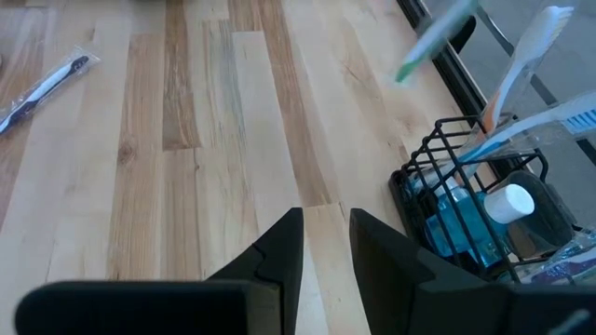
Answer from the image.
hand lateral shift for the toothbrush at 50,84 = 285 mm to the left
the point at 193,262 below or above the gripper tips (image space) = below
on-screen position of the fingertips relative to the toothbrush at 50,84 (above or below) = below
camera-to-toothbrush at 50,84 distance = 332 mm
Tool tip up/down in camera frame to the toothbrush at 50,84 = up
